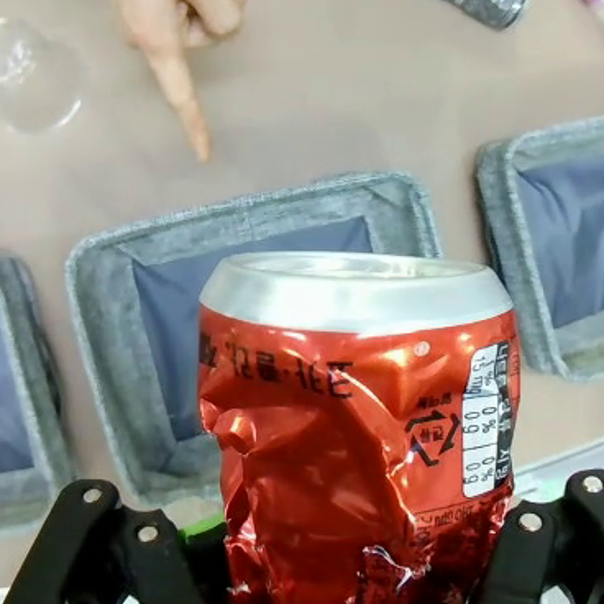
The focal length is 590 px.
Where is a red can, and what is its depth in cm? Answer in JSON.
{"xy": [353, 434], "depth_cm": 9.2}
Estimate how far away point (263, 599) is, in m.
0.100
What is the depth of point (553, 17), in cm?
53.8
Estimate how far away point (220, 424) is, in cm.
10.2
